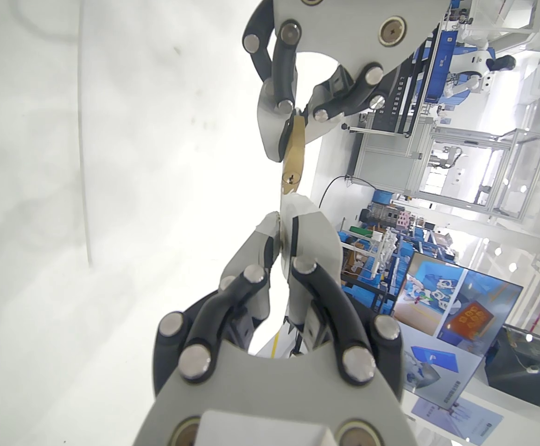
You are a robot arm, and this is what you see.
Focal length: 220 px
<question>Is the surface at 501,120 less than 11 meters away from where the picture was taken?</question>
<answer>yes</answer>
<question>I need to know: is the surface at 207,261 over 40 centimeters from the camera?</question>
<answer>no</answer>
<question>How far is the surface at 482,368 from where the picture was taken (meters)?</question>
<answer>2.428 meters, roughly.</answer>
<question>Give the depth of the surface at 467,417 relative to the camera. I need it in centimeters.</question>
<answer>Around 222.4 centimeters.</answer>
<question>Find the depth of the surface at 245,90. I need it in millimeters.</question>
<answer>The surface at 245,90 sits about 274 millimeters away.</answer>
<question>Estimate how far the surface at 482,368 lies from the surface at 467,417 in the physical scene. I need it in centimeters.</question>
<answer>Roughly 58.2 centimeters in a straight line.</answer>
